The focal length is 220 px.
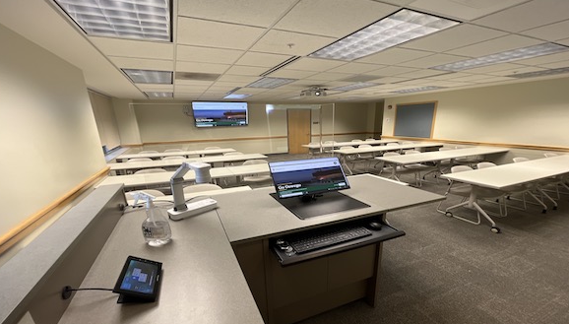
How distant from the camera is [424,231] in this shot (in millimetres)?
2904

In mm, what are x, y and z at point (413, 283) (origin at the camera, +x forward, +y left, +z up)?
(2019, -1217, -1136)

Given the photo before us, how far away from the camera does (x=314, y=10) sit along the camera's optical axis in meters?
1.57

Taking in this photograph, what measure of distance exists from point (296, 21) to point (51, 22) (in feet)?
6.07

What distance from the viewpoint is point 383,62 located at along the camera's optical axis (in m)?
3.00

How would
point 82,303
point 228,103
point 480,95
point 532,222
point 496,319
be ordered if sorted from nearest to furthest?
point 82,303, point 496,319, point 532,222, point 480,95, point 228,103

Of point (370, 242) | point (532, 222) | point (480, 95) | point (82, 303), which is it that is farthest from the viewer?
point (480, 95)

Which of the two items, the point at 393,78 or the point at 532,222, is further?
the point at 393,78

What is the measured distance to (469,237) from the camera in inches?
107

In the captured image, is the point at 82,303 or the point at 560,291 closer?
the point at 82,303

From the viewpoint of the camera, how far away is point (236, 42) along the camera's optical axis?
216cm

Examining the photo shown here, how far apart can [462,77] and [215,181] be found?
5.15 m

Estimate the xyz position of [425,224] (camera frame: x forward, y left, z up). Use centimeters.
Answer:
(311, -204, -90)

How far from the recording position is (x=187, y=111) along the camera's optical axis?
7520 mm

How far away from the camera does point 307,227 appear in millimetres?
1276

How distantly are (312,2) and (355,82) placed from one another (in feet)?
10.9

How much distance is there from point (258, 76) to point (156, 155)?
11.0 ft

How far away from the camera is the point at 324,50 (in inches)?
99.2

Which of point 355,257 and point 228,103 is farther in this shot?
point 228,103

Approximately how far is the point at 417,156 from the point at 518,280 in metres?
3.07

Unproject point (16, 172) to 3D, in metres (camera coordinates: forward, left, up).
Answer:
(1.66, 1.99, -0.08)

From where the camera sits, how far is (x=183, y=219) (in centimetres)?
138

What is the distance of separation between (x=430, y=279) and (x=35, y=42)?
4.33m
